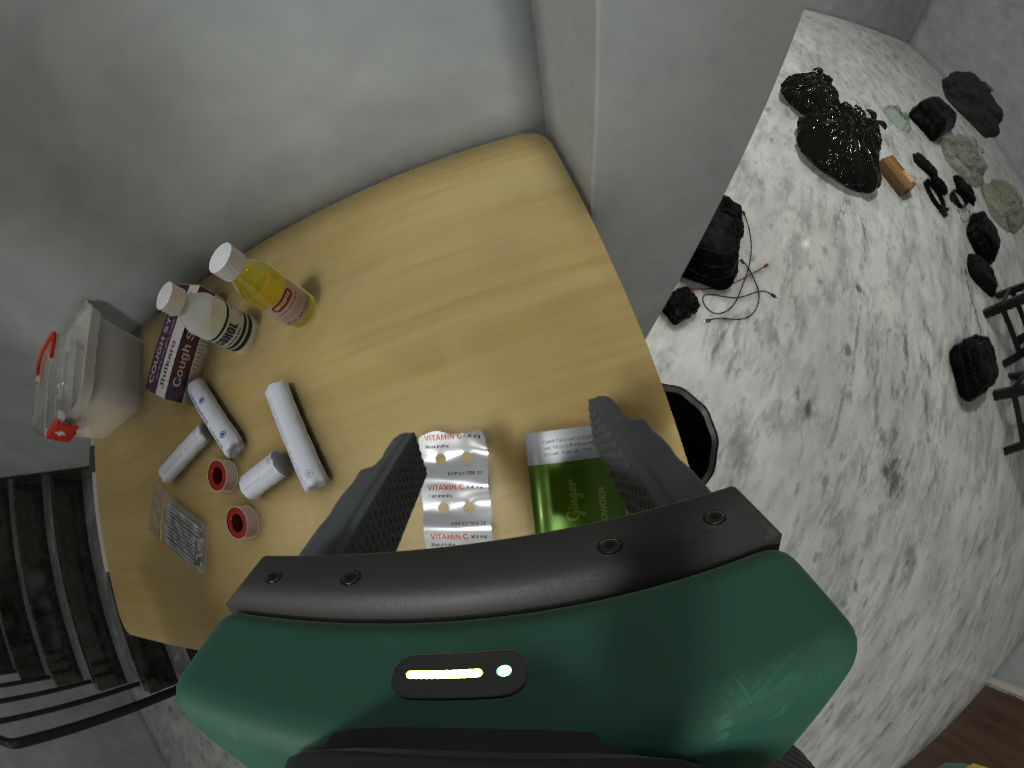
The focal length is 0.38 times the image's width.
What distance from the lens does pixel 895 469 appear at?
33.20 inches

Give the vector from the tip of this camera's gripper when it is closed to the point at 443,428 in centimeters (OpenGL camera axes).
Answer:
(-5.4, -1.1, -13.5)

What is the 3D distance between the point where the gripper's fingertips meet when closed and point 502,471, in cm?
12.8

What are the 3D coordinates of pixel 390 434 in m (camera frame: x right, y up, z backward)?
(-0.106, -0.044, -0.324)

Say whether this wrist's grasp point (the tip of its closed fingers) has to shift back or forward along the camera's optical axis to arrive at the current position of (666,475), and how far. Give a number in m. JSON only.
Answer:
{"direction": "back", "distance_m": 0.085}

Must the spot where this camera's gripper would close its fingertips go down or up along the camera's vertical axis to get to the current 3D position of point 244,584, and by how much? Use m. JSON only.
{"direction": "down", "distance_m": 0.018}

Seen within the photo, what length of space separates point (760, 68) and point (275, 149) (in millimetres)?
449

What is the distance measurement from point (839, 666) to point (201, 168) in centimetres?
50.6

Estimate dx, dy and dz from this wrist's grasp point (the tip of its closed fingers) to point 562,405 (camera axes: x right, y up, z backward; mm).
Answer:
(44, 9, -125)

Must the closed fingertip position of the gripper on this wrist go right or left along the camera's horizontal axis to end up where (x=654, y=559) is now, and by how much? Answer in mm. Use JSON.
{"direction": "right", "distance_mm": 27}

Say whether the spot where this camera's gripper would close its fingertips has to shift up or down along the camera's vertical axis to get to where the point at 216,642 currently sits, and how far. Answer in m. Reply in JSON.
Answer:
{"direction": "down", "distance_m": 0.021}

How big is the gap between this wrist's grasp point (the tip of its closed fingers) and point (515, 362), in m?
0.14

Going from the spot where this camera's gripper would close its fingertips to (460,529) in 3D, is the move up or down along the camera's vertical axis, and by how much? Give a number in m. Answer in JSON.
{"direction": "down", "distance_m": 0.091}

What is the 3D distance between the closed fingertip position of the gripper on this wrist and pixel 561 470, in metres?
0.12

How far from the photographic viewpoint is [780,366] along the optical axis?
99.0cm

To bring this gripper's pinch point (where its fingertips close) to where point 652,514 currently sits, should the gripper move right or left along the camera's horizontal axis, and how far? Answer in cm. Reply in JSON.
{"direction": "right", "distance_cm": 3.1}

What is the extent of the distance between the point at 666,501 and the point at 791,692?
0.06m

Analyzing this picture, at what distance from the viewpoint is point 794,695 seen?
27 millimetres

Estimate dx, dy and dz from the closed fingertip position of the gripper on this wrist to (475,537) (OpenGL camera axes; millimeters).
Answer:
(-26, -97, -110)

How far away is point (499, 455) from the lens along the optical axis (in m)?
0.31
